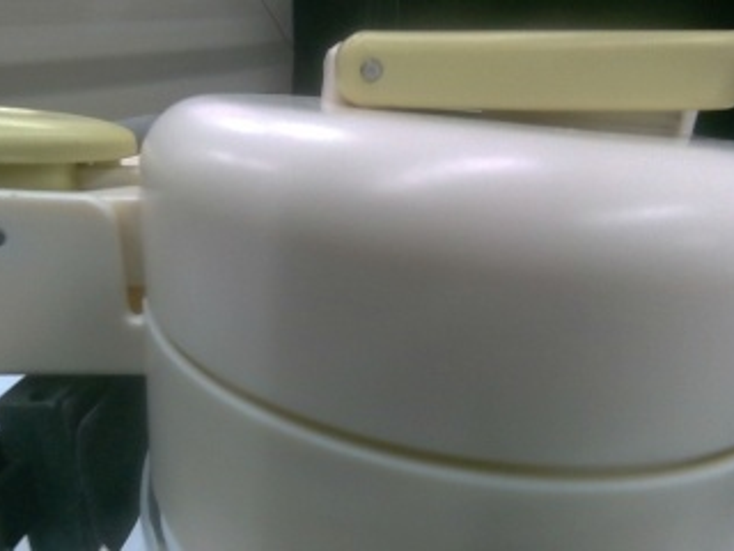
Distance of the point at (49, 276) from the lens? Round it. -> 7 centimeters
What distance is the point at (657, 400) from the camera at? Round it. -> 5 centimeters
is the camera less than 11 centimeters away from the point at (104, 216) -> yes
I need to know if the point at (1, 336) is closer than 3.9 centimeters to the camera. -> no
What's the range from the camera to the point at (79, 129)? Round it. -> 6 centimeters
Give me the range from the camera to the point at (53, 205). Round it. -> 6 centimeters
